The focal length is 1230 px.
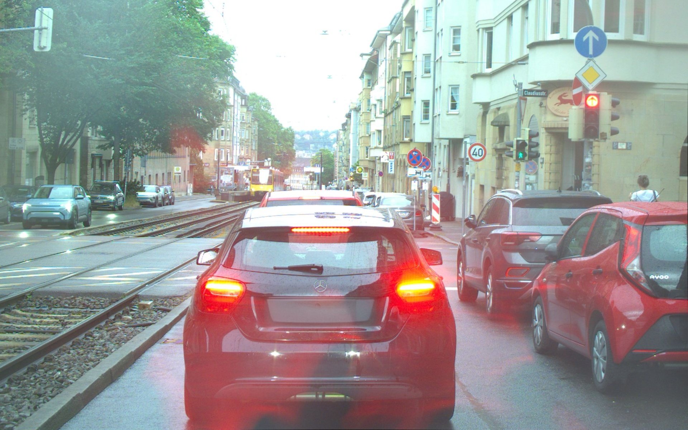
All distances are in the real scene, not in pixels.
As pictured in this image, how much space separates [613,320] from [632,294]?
0.83 feet

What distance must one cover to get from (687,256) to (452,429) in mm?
2478

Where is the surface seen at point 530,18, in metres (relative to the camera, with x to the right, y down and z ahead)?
(6.43, -6.49, 41.81)

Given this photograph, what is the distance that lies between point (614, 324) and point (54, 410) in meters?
4.11

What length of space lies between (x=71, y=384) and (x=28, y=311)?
21.7ft

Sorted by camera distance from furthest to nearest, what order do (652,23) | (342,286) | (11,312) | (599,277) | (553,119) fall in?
(652,23) > (553,119) > (11,312) > (599,277) > (342,286)

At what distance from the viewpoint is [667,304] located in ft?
29.6

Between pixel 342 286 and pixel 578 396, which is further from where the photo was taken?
pixel 578 396

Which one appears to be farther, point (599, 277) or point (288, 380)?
point (599, 277)

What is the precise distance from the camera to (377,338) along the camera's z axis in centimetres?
762

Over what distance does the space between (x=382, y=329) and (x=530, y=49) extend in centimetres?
3524

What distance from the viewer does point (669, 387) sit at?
29.6 ft

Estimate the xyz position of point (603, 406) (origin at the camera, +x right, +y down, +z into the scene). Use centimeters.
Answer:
(193, 143, 904)

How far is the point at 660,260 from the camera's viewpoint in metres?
9.16

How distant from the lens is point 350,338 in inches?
298

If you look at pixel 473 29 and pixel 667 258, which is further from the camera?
pixel 473 29

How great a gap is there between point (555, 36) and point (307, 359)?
28702 mm

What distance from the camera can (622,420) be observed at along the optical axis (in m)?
8.85

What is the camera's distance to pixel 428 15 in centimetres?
7277

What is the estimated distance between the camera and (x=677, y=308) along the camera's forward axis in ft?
29.7

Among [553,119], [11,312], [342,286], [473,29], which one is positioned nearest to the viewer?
[342,286]

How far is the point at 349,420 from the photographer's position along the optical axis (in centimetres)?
791

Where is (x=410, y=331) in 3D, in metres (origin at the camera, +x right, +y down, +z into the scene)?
(0.43, 0.75, 7.62)
